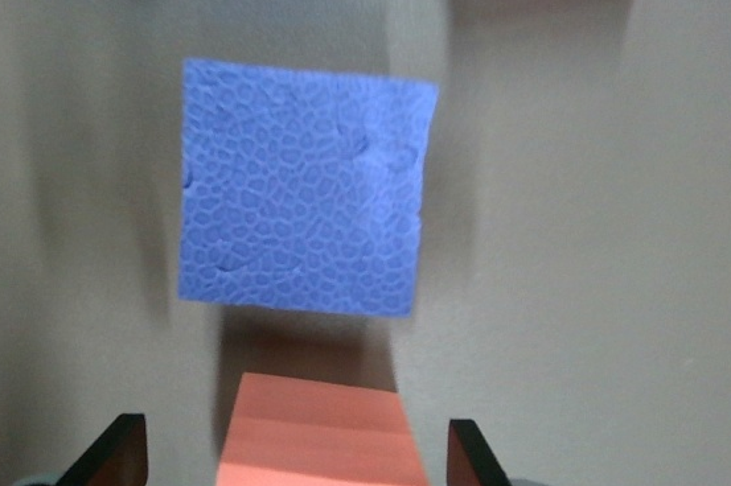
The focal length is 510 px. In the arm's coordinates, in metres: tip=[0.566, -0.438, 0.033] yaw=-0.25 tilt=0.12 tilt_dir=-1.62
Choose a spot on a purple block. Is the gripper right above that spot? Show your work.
Purple block: at (302, 186)
Going straight down, the gripper lands at: (298, 444)
Error right in the image ≈ 0.004 m
Error up in the image ≈ 0.085 m
Image right, in the arm's axes = (cos(yaw), sin(yaw)) = (cos(-0.25), sin(-0.25)) = (0.969, -0.247)
Image up, in the arm's axes = (-sin(yaw), cos(yaw)) = (0.247, 0.969)
Move = error right × image right + error up × image up = 0.004 × (0.969, -0.247) + 0.085 × (0.247, 0.969) = (0.025, 0.081) m
New position = tip + move = (0.566, -0.438) + (0.025, 0.081) = (0.591, -0.357) m
Length of the move = √(0.025² + 0.081²) = 0.085 m
Lined up (within 0.02 m)? 0.085 ≥ 0.02, so no
